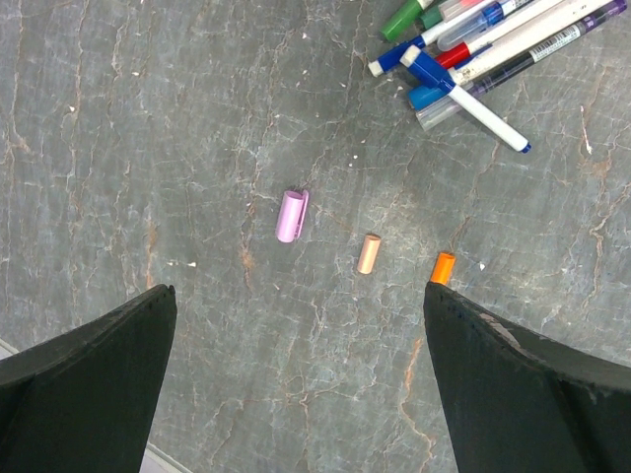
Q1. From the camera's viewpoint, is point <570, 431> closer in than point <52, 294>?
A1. yep

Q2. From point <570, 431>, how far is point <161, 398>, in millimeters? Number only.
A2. 464

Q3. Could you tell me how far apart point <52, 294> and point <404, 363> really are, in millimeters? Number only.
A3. 379

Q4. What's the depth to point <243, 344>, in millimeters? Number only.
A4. 412

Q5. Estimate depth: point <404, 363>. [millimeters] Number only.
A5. 375

